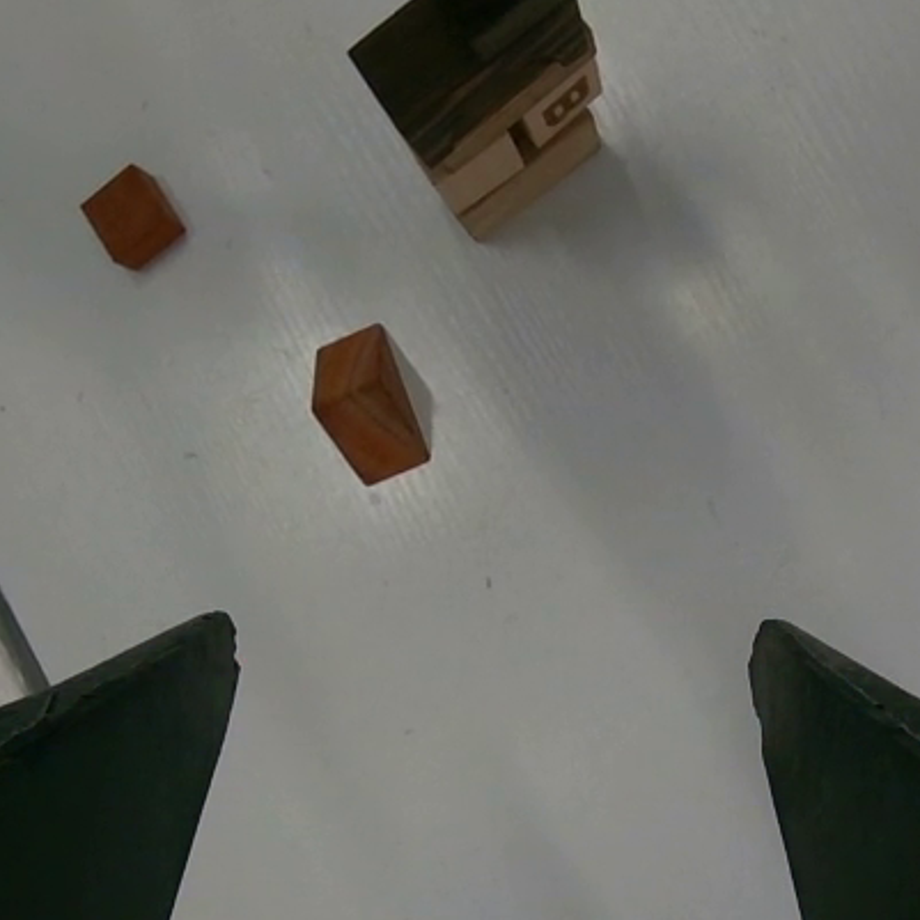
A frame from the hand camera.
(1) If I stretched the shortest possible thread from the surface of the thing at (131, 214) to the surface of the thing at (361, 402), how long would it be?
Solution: 3 in
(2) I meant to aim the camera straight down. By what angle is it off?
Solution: 15 degrees
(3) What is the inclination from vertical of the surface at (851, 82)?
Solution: 90 degrees
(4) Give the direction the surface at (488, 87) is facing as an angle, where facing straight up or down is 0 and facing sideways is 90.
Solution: 88 degrees
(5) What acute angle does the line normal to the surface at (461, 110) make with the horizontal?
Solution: 2 degrees
